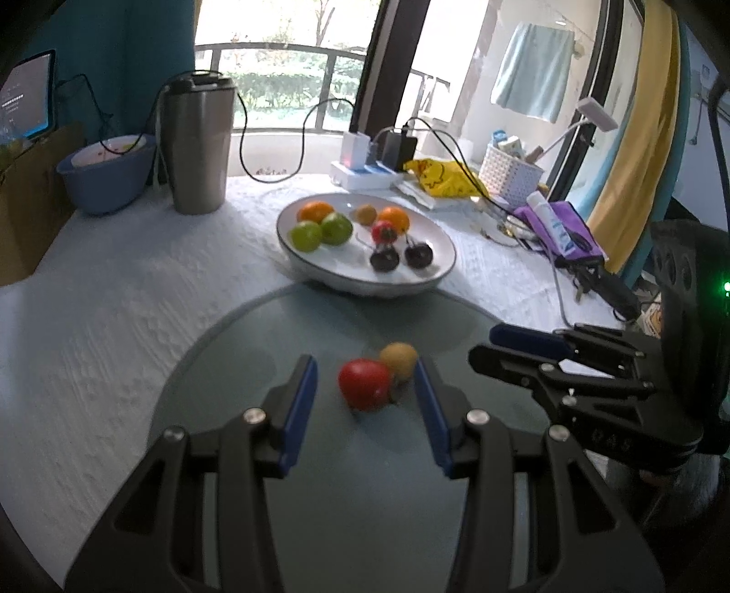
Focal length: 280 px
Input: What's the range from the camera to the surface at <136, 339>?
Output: approx. 153 mm
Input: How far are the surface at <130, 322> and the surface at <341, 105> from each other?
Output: approx. 2134 mm
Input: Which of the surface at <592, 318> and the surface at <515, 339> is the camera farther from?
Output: the surface at <592, 318>
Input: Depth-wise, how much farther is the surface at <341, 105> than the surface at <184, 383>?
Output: approx. 1598 mm
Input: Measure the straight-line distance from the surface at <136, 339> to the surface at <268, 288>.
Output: approx. 118 mm
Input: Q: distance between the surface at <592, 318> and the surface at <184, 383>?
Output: approx. 461 mm
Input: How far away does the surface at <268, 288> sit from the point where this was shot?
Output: approx. 224 mm
